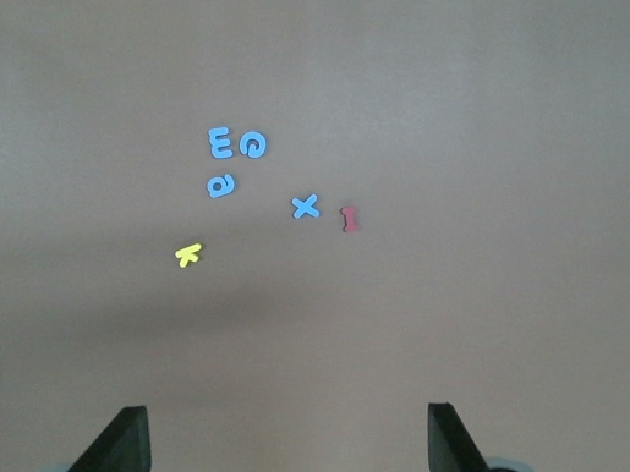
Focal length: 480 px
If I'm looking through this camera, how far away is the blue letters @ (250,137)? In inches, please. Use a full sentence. The blue letters @ (250,137) lies at roughly 22.9 inches from the camera.
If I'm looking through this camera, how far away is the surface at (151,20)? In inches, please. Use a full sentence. The surface at (151,20) lies at roughly 22.0 inches from the camera.
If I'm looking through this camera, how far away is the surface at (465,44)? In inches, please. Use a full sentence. The surface at (465,44) lies at roughly 22.4 inches from the camera.
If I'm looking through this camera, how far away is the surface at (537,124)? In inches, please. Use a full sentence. The surface at (537,124) lies at roughly 23.1 inches from the camera.
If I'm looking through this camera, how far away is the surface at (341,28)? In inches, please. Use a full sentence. The surface at (341,28) lies at roughly 22.2 inches from the camera.
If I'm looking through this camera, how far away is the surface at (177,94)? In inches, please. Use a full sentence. The surface at (177,94) lies at roughly 22.6 inches from the camera.
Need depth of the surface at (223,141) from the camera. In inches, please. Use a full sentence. Seen from the camera, the surface at (223,141) lies at a depth of 22.9 inches.
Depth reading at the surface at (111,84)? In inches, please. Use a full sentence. The distance between the lens and the surface at (111,84) is 22.4 inches.
